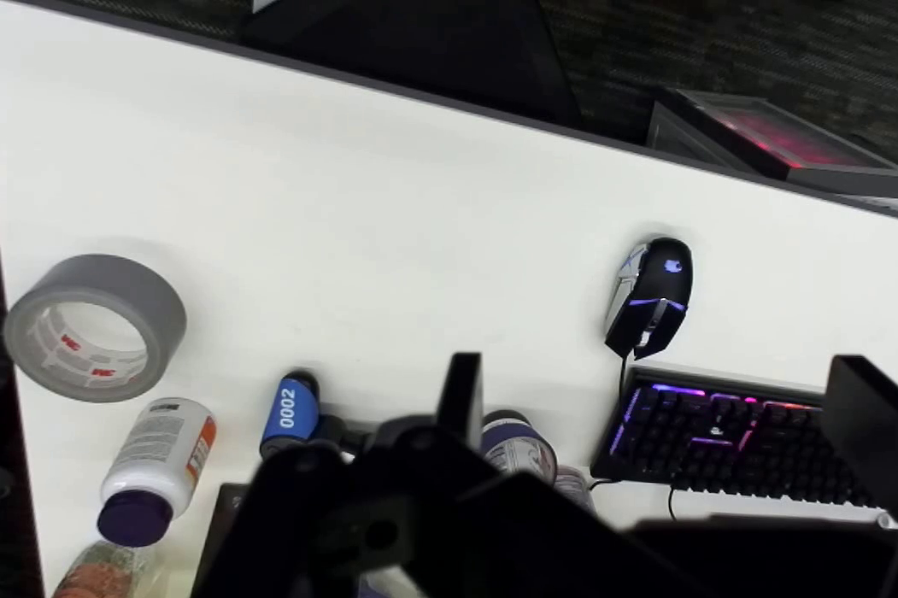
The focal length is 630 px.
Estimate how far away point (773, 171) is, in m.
0.848
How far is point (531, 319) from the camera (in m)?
0.551
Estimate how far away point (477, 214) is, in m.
0.494
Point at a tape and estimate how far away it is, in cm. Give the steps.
Position in the image: (164, 313)
Edges: (58, 393), (130, 259)
Size in pixels = sqrt((130 - 58)^2 + (393 - 259)^2) = 152 px
Real size: about 11.3 cm
Depth = focal length * real size / size in pixels = 630 * 11.3 / 152 = 46.8 cm
